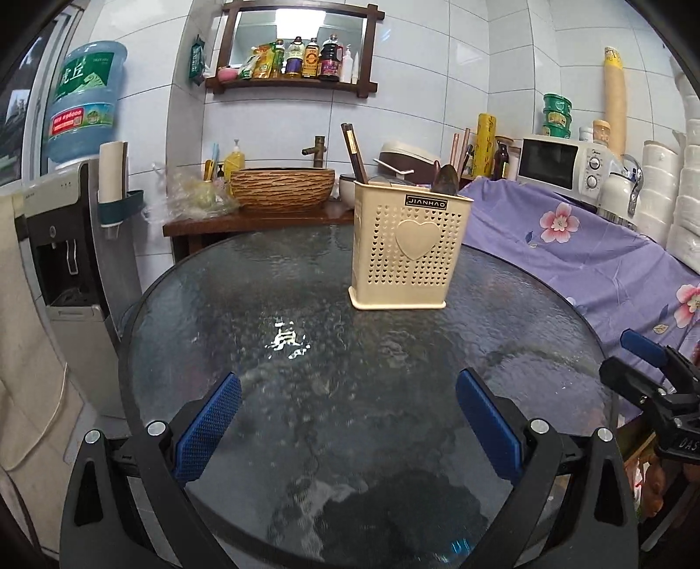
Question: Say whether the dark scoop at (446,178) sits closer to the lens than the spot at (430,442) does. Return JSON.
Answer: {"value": false}

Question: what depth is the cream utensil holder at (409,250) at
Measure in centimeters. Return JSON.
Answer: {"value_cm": 31.2}

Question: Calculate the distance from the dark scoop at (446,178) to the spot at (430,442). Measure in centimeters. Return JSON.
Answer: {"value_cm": 30.4}

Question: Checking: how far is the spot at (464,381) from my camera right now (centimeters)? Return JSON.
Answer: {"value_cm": 10.2}

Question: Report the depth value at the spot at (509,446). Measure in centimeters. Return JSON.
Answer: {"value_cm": 6.1}

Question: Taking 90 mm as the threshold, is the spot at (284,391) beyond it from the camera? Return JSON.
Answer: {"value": true}

